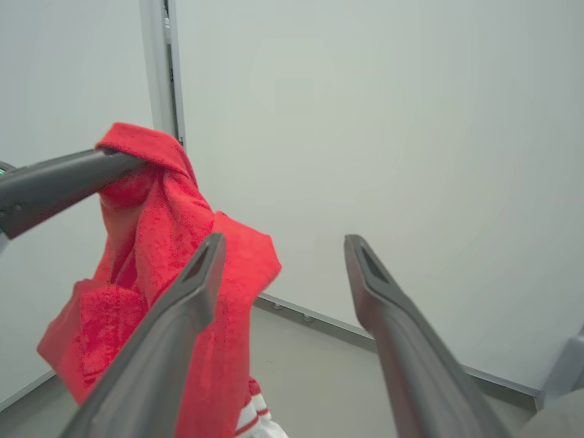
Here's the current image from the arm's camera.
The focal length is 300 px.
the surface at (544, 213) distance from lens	54.8 centimetres
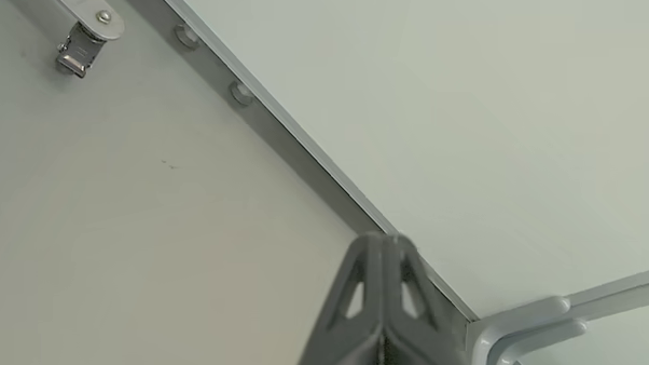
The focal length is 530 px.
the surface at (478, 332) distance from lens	94.5 centimetres
